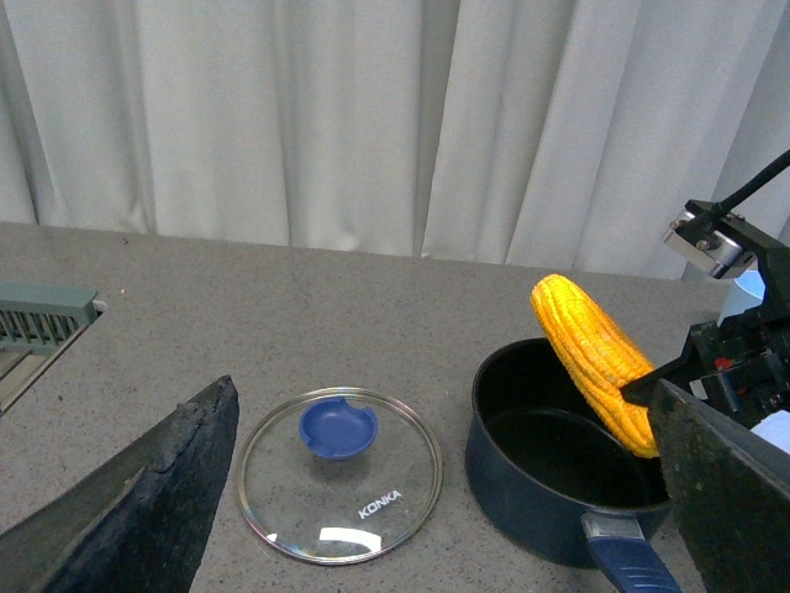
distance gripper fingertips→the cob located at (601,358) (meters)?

0.273 m.

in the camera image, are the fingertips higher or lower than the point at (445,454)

Higher.

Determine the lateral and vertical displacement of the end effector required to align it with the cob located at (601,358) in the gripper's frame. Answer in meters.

Right 0.133 m and down 0.135 m.

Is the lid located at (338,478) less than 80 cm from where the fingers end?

Yes.

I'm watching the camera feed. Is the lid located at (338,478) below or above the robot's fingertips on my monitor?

Below.

